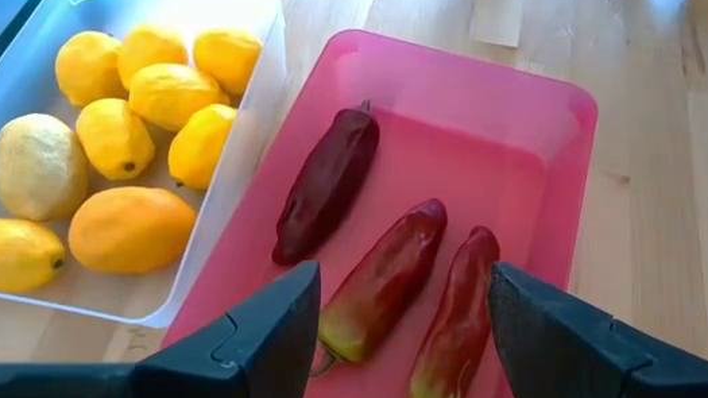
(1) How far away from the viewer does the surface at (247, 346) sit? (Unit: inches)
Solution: 2.5
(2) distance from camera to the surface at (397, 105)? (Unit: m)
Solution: 0.352
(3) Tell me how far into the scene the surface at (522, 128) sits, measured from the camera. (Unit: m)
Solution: 0.315
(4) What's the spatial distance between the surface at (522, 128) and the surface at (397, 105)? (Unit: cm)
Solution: 9.8
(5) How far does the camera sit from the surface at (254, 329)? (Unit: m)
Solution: 0.069
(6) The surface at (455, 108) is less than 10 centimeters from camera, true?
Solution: No
